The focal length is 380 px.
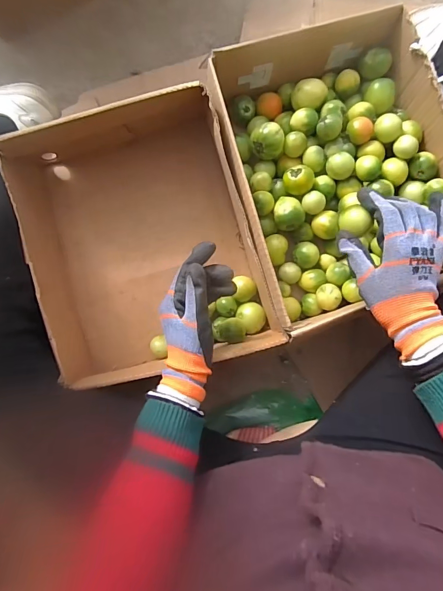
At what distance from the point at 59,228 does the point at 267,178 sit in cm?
30.9

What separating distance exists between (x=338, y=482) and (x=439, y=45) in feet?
2.013

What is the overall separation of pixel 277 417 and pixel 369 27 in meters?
0.545

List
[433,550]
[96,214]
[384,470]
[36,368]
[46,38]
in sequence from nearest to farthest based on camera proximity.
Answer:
[433,550]
[384,470]
[36,368]
[96,214]
[46,38]

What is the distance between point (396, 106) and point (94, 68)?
20.37 inches

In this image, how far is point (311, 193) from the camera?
19.20 inches

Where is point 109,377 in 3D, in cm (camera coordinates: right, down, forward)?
(-13.3, 9.5, 45.2)

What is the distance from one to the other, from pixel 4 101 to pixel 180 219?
1.058ft

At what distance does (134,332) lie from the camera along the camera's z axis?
0.561m

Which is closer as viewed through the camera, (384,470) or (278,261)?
(384,470)

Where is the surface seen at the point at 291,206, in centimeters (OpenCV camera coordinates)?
(9.0, -11.7, 48.5)

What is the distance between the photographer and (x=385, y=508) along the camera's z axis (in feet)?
0.975

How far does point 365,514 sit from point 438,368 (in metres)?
0.141

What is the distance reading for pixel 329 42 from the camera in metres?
0.507

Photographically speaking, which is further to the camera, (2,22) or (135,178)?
(2,22)

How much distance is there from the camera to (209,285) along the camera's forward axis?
1.433 ft

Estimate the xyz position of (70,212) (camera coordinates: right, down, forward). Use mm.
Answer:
(-224, -125, 557)

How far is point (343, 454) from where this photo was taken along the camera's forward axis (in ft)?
1.209

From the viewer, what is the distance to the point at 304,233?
20.09 inches

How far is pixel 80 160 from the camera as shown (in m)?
0.552

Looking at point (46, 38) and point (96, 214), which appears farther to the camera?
point (46, 38)

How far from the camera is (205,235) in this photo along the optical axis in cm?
56.2

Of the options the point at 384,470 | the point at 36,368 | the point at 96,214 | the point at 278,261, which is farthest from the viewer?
the point at 96,214
